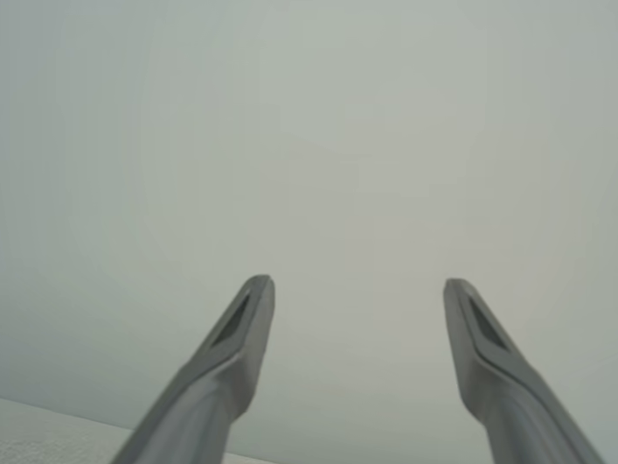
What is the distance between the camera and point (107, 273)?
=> Looks like 0.61 m.
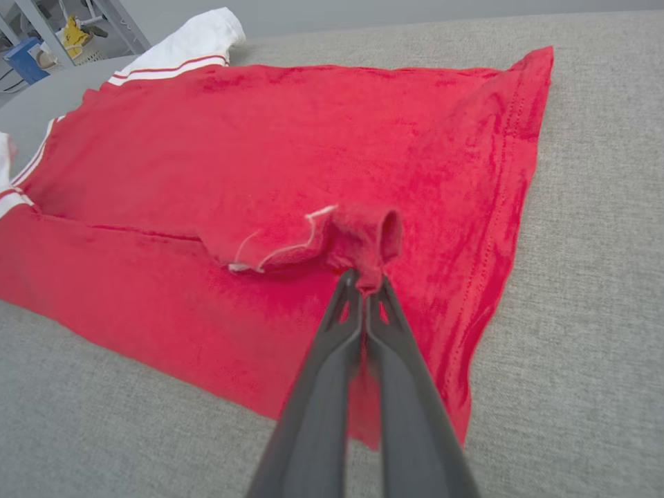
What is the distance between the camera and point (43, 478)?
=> Looks like 0.19 m.
